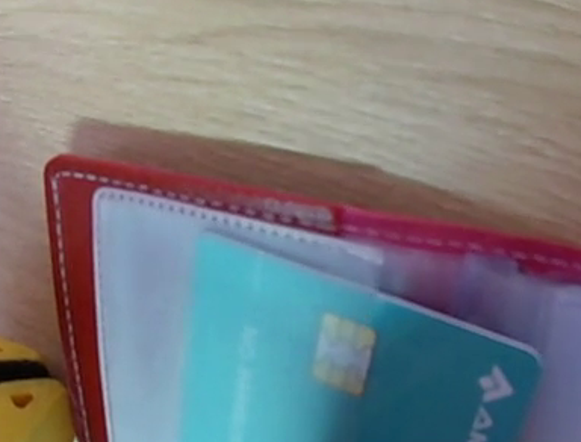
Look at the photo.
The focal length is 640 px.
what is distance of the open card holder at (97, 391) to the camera Somewhere near 0.121 m.
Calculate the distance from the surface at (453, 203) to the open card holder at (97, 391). Just about 0.079 m.
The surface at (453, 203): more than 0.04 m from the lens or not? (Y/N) Y
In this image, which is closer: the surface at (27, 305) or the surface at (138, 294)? The surface at (138, 294) is closer to the camera.
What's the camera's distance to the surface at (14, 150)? I'd say 0.127 m.
